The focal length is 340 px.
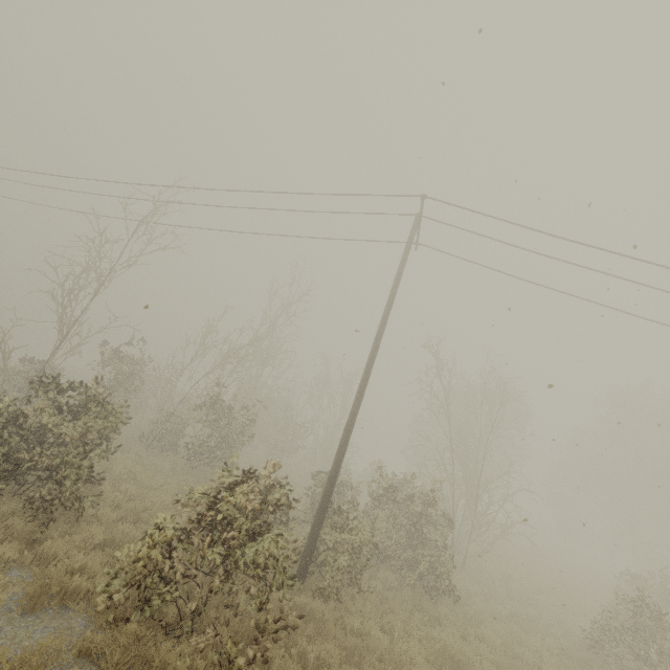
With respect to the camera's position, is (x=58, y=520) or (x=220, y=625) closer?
(x=220, y=625)

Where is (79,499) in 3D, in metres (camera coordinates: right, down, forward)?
(-5.96, 3.84, 7.80)

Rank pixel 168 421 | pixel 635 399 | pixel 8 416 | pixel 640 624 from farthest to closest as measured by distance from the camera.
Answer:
pixel 635 399 → pixel 168 421 → pixel 640 624 → pixel 8 416

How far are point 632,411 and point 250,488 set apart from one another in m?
34.3

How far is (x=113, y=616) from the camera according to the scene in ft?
18.5

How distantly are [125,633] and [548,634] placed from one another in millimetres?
13503

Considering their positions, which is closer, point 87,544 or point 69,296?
point 87,544

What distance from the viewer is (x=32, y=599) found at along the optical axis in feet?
18.6

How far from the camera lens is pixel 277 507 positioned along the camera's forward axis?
22.2 feet

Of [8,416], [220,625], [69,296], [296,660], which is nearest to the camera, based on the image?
[220,625]

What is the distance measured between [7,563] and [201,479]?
8614 mm

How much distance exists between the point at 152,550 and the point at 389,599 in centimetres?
725

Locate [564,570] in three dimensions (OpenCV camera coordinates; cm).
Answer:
(1656, 1694, 2414)

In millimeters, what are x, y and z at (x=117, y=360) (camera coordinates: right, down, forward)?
(-11530, 1361, 17781)

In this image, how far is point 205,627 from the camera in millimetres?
6145

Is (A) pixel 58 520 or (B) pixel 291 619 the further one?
(A) pixel 58 520

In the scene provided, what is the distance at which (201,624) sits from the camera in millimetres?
6125

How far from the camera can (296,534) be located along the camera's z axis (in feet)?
40.9

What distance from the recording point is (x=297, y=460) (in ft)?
101

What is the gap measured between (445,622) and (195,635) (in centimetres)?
791

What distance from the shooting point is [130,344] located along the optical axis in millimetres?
18406

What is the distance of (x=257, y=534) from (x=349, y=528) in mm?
4537
